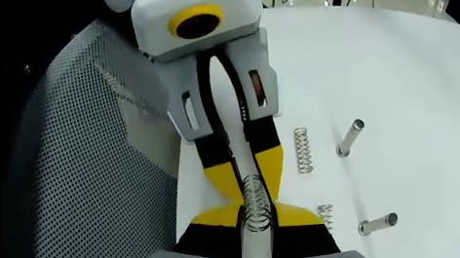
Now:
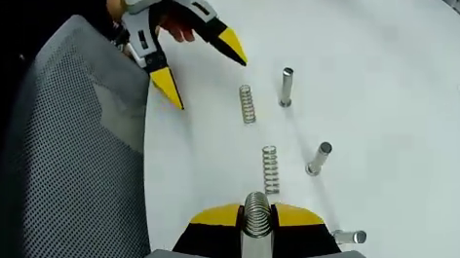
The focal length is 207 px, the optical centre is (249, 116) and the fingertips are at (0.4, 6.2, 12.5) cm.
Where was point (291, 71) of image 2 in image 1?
[362, 125]
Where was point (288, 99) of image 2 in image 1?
[348, 149]
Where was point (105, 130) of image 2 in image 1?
[132, 149]
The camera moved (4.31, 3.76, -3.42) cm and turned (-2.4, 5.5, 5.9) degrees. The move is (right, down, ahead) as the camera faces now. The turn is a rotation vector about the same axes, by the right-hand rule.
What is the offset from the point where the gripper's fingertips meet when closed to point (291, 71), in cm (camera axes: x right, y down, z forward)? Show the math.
Match in image 1: (362, 125)
Lens distortion: too large to triangulate
Estimated depth ≈ 21.7 cm
Right of the camera ≈ 4.6 cm
Down from the camera ≈ -4.8 cm
From the fingertips = (right, down, depth) - fingertips = (4.6, -4.8, 21.7) - (0.4, 6.2, 12.5) = (4.2, -11.0, 9.2) cm
Would closing now pinch that exact spot? no
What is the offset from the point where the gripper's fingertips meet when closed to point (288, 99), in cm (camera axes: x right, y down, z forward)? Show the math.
Match in image 1: (348, 149)
Lens distortion: too large to triangulate
Estimated depth ≈ 25.4 cm
Right of the camera ≈ 5.0 cm
Down from the camera ≈ -2.0 cm
From the fingertips = (right, down, depth) - fingertips = (5.0, -2.0, 25.4) - (0.4, 6.2, 12.5) = (4.6, -8.2, 12.9) cm
Would closing now pinch that exact spot? no
